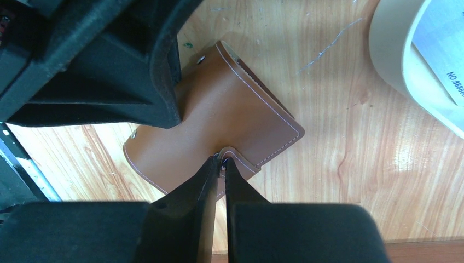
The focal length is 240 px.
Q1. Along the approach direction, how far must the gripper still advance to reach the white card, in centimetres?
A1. 3.3

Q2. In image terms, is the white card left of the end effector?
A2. no

